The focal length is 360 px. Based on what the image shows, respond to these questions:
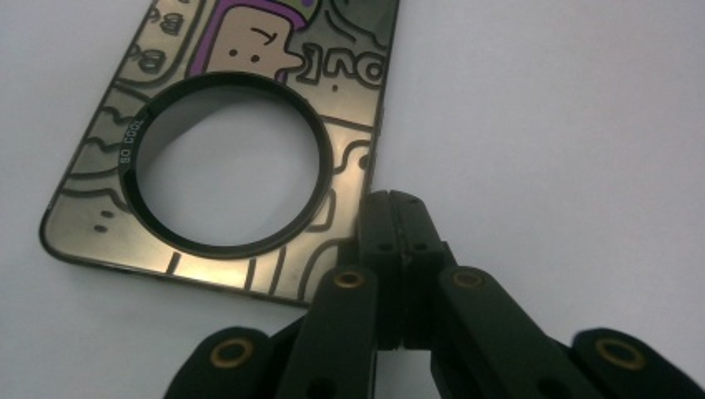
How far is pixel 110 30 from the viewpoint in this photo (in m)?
0.121

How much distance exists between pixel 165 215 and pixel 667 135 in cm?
19.3

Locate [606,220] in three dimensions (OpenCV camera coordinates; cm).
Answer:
(9.3, 0.7, 13.2)

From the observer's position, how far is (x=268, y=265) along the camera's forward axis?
8.6 cm

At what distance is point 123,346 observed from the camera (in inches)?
3.62

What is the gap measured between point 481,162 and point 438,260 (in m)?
0.069

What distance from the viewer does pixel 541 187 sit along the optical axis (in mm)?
131

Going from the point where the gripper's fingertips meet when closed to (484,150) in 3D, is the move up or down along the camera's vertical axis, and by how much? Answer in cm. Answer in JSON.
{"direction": "up", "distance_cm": 2.6}

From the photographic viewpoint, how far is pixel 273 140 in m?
0.109

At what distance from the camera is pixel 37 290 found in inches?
3.65

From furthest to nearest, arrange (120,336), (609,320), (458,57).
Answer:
(458,57) > (609,320) > (120,336)

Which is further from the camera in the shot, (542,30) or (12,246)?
(542,30)

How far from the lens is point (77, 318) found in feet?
0.302

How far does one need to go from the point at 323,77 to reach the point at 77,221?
7.2 centimetres

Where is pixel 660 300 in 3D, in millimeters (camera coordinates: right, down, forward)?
(108, 35, 125)

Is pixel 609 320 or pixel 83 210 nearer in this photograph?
pixel 83 210

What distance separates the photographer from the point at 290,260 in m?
0.088

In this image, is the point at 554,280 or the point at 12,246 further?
the point at 554,280

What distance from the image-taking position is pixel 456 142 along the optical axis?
13.1 centimetres

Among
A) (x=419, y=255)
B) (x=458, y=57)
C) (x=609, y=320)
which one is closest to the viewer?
(x=419, y=255)

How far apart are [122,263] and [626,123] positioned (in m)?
0.188

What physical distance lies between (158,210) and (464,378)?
76 mm

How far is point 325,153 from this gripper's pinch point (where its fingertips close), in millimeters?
31

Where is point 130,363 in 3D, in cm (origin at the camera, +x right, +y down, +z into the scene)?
(-5.7, 4.2, 9.1)

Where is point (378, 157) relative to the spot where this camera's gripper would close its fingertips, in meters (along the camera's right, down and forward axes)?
(-0.001, -0.022, 0.009)

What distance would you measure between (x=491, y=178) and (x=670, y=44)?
0.429ft

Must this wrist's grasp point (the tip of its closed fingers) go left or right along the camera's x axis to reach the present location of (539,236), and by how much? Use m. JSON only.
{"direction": "right", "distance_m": 0.055}
